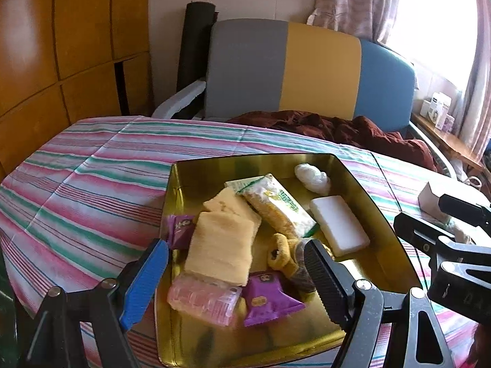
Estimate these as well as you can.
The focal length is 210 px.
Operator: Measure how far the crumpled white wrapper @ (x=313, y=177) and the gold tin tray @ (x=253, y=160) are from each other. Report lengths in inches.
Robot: Approx. 3.9in.
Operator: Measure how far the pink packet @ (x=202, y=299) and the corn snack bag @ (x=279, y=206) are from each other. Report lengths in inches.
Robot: Approx. 5.7in.
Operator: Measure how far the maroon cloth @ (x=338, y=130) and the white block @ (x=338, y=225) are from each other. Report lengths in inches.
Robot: Approx. 26.0in.
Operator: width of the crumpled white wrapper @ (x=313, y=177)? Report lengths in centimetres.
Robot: Approx. 3.7cm.
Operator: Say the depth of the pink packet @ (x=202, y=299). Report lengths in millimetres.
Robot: Approx. 164mm.
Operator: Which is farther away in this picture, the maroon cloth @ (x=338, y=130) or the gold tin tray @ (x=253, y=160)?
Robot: The maroon cloth.
